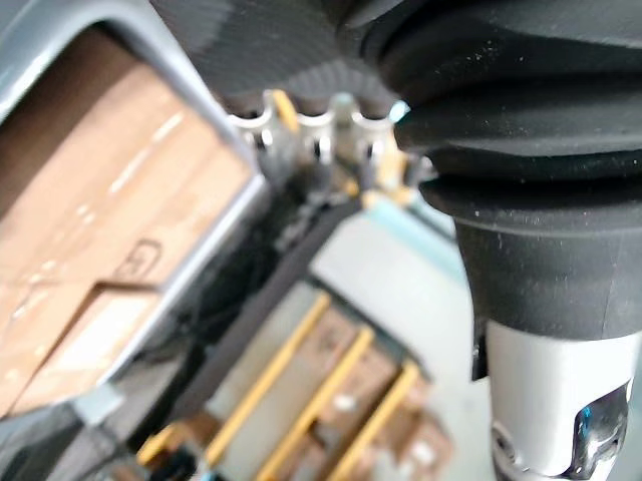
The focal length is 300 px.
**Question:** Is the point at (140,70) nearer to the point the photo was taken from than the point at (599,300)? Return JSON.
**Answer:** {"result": false}

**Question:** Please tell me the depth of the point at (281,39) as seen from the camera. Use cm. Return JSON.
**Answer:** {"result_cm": 7.9}

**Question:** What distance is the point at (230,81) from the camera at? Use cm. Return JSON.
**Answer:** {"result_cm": 9.4}

